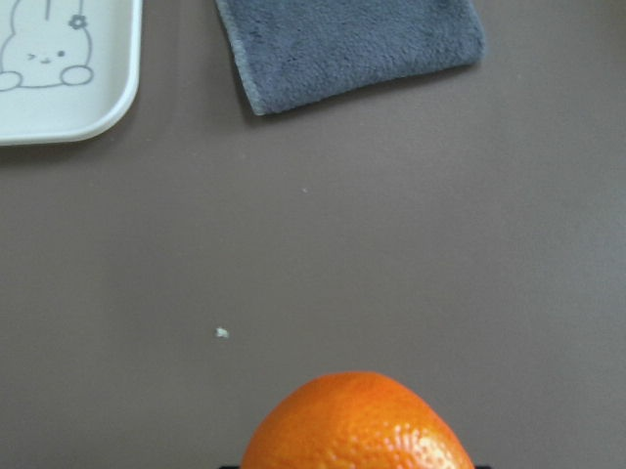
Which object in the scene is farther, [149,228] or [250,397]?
[149,228]

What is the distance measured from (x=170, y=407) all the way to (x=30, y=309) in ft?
0.289

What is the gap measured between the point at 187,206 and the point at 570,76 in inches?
8.12

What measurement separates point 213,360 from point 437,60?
0.183m

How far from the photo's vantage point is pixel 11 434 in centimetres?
21.5

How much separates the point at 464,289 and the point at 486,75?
0.365 feet

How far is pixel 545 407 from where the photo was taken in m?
0.199

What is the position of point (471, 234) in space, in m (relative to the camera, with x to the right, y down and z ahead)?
(0.076, 0.001, 0.217)

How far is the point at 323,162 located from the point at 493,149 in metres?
0.085

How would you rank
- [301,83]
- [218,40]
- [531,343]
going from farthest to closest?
1. [218,40]
2. [301,83]
3. [531,343]

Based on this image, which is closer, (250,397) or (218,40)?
(250,397)

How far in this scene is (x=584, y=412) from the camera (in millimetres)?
198

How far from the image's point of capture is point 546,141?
224 millimetres

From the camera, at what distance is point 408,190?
22.4 cm

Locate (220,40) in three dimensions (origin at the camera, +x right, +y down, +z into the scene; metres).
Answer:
(-0.052, -0.106, 0.249)

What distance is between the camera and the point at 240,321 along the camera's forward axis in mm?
217

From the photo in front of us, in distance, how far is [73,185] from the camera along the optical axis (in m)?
0.238

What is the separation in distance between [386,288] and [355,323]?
0.88 inches

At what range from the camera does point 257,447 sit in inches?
5.29

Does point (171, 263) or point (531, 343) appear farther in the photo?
point (171, 263)

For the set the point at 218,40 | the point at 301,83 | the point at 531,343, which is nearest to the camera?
the point at 531,343

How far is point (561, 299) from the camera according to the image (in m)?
0.208

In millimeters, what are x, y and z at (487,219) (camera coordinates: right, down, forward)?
(84, -7, 218)
